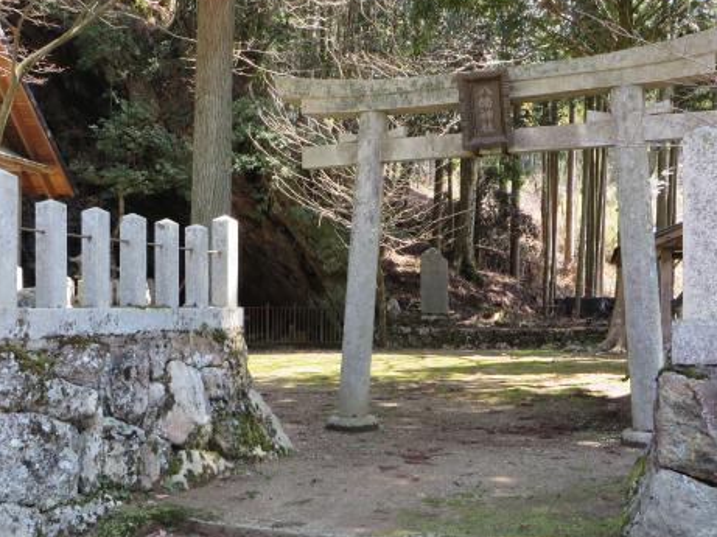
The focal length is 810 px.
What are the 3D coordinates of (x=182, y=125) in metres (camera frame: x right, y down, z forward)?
(-4.38, -3.56, 20.72)

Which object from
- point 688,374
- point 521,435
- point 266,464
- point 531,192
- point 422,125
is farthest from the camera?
point 531,192

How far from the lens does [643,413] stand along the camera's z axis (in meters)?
7.72

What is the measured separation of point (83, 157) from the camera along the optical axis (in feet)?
68.5

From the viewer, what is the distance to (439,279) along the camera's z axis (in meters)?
22.2

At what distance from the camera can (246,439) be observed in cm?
734

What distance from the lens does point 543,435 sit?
28.8 feet

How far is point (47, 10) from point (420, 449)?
1137cm

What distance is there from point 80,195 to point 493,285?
12979 mm

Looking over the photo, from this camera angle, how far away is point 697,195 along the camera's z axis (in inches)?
147

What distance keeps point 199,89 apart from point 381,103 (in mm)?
2117

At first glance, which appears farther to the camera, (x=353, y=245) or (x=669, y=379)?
(x=353, y=245)

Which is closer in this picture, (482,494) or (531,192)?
(482,494)

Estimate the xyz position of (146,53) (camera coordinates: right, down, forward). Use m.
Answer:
(-5.08, -5.15, 20.10)

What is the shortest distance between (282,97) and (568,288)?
23022mm

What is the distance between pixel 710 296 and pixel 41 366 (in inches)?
159

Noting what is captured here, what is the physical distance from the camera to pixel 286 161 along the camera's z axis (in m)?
19.0

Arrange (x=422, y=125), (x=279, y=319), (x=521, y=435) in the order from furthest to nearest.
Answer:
(x=279, y=319) → (x=422, y=125) → (x=521, y=435)

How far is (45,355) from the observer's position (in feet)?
17.7

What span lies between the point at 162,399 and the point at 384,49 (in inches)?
518

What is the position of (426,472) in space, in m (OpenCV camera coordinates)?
(0.60, 1.78, 6.97)

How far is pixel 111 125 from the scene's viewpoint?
19.3 meters
